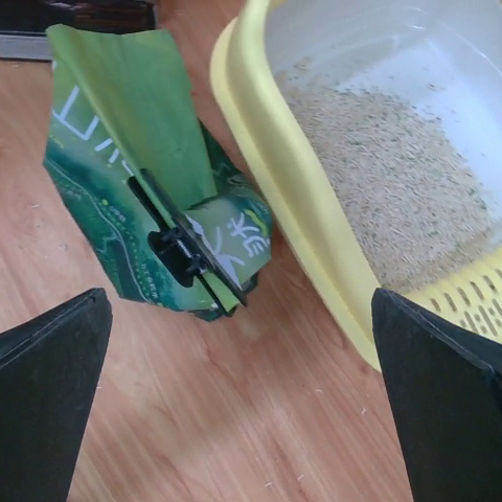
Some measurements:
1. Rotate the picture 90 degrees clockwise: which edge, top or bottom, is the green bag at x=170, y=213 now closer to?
top
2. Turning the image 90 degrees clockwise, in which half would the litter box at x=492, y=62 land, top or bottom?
bottom
